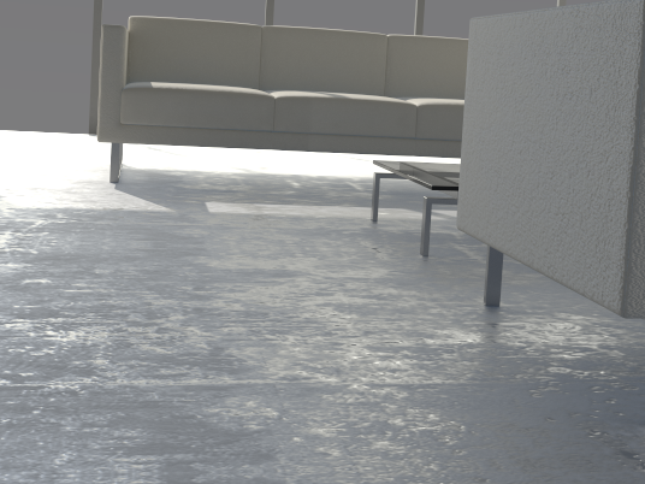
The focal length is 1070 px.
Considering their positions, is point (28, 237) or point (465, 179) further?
point (28, 237)

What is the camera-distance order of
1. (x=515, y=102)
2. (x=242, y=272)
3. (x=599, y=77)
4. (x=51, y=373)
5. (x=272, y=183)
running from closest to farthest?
(x=599, y=77)
(x=51, y=373)
(x=515, y=102)
(x=242, y=272)
(x=272, y=183)

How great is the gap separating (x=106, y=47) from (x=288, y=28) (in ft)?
3.19

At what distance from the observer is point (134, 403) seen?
149 centimetres

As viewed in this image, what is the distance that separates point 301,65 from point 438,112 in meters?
0.78

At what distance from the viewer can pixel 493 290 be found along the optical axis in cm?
222

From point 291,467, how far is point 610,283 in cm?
52

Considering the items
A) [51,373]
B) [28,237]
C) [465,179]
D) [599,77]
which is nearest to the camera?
[599,77]

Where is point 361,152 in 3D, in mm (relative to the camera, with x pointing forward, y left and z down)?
(4201, -155, -354)

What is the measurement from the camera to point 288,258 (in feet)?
8.73

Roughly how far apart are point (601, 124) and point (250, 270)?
1.15 metres

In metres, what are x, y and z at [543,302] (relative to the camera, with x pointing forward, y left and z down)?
(2.28, -0.47, 0.13)

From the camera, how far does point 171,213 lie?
131 inches

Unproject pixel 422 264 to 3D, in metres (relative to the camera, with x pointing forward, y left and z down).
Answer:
(2.68, -0.25, 0.06)

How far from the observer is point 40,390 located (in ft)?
5.01

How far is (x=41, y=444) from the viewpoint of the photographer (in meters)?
1.32

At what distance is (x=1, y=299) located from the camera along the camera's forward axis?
2.07 m

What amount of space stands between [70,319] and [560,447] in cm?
94

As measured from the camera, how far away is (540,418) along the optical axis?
1501 millimetres

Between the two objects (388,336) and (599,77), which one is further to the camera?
(388,336)

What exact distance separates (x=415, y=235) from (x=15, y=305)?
1.42 meters

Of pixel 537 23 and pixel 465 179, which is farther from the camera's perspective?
pixel 465 179

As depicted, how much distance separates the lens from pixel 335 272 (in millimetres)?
2505
